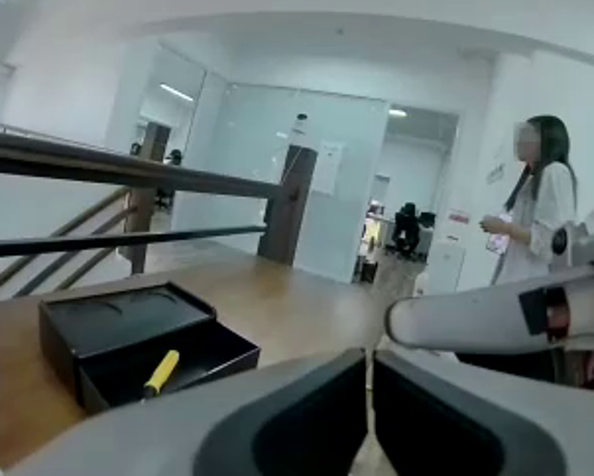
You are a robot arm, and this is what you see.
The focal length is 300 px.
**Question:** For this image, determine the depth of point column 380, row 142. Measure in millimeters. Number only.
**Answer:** 3254

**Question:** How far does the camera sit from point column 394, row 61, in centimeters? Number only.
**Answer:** 298.0

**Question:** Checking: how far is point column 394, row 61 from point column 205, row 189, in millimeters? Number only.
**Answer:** 3018

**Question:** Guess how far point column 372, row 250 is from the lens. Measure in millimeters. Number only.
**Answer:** 4524

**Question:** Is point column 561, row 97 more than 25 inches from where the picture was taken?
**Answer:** Yes

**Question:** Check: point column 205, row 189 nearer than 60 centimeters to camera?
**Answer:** No

